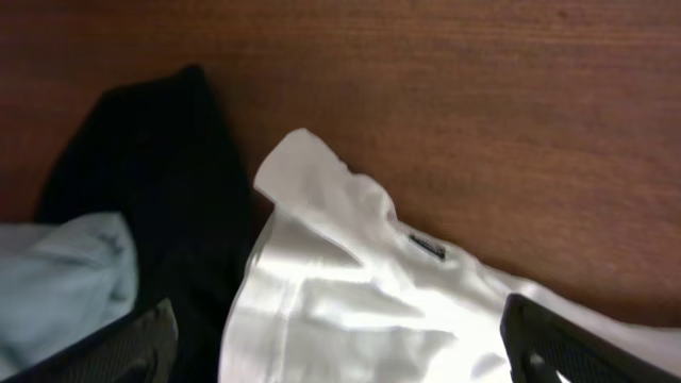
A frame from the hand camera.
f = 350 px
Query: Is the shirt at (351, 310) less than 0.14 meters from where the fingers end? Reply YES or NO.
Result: YES
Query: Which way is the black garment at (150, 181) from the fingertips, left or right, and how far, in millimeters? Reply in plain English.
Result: Relative to the jaws, the side-to-side position of the black garment at (150, 181) is 89 millimeters to the left.
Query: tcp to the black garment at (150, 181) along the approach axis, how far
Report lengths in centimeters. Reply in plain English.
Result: Ignoring sideways offset, the black garment at (150, 181) is ahead of the fingertips along the gripper's pointing direction by 7.5 centimeters.
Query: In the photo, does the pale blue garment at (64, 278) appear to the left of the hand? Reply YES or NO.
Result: YES
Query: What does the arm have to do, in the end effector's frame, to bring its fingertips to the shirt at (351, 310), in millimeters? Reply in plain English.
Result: In the end effector's own frame, reaching the shirt at (351, 310) takes a move of 5 millimeters to the right, 42 millimeters down and 44 millimeters forward.
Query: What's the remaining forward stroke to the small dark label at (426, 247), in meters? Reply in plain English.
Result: The gripper's remaining advance to be level with the small dark label at (426, 247) is 0.057 meters.
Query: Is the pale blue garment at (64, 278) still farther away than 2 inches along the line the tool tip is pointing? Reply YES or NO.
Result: NO
